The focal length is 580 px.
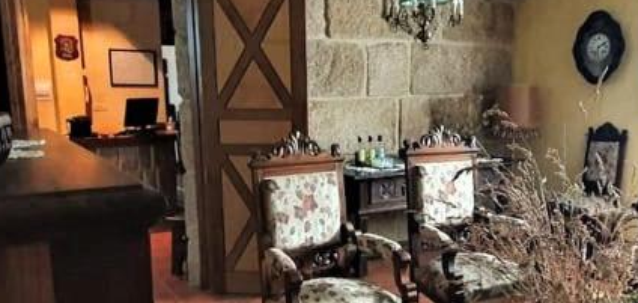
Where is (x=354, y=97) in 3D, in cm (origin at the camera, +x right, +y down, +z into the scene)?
(30, -40, 445)

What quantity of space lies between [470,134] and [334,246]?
2448 millimetres

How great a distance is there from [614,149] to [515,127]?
0.85 metres

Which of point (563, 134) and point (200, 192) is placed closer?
point (200, 192)

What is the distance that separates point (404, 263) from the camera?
2.54 metres

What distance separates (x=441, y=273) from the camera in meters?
2.76

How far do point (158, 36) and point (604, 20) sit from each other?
16.5 ft

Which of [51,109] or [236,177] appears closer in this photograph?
[236,177]

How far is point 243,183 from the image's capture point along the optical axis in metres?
3.80

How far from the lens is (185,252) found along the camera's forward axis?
415cm

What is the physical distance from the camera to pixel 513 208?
1.55 meters

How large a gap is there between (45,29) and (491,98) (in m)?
4.70

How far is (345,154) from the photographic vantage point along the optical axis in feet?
14.6

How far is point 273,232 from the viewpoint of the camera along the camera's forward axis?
275cm

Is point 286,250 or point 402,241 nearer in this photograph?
point 286,250

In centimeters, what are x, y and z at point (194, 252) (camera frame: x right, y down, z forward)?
(-80, 68, 400)

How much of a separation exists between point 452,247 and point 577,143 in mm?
2685

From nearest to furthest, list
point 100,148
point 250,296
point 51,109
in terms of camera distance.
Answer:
point 250,296 → point 100,148 → point 51,109

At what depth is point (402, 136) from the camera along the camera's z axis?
471cm

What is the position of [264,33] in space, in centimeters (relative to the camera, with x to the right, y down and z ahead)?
(-31, -71, 369)

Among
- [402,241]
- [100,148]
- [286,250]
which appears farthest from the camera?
[100,148]

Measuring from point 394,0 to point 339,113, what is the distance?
3.51ft

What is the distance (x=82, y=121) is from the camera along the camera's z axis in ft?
20.0
